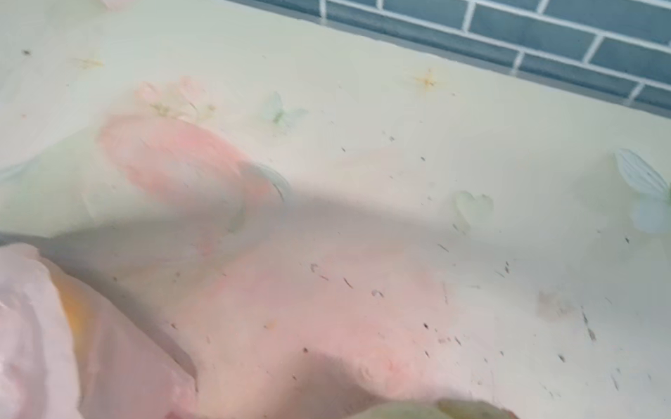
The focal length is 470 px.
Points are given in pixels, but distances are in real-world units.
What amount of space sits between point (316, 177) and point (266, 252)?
0.08 meters

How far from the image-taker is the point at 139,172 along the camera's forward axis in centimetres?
43.6

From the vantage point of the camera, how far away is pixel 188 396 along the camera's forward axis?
13.71 inches

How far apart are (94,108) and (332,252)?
264mm

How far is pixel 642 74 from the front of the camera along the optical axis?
1.547ft

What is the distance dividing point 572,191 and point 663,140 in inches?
4.71

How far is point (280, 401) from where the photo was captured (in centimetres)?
34.8

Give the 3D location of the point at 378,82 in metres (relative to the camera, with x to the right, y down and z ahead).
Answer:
(0.046, -0.118, 0.481)

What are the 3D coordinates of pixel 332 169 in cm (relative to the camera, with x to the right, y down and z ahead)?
(-0.1, -3.3, 43.6)

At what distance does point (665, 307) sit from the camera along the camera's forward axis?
1.238ft

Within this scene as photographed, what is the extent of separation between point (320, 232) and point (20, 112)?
0.30m

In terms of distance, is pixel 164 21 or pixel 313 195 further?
pixel 164 21

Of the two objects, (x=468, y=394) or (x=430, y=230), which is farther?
(x=430, y=230)

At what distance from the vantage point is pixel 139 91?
0.48 meters

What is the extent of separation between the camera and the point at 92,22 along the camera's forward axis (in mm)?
518

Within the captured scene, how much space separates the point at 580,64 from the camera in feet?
1.60

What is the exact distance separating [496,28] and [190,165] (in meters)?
0.33

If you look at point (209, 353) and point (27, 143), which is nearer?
point (209, 353)

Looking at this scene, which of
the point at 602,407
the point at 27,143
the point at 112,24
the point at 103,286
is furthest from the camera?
the point at 112,24

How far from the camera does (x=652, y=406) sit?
1.124ft

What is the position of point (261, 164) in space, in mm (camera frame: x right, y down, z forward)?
(-65, -36, 438)

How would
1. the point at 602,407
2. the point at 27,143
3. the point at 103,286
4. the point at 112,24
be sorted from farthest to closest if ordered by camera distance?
1. the point at 112,24
2. the point at 27,143
3. the point at 103,286
4. the point at 602,407

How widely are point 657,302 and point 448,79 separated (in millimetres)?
271
